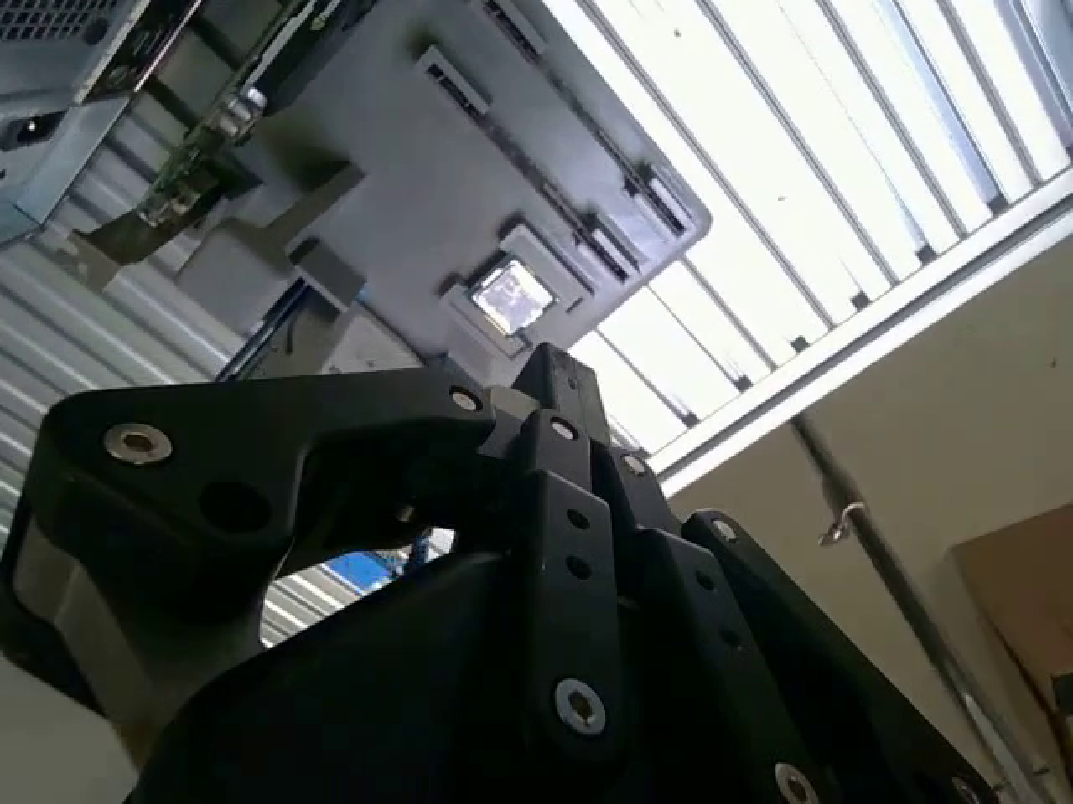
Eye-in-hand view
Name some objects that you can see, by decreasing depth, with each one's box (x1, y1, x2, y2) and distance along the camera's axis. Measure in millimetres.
- gray plastic panel: [255, 0, 709, 382]; 341 mm
- metal pole: [215, 280, 314, 382]; 310 mm
- blue object: [329, 553, 392, 591]; 270 mm

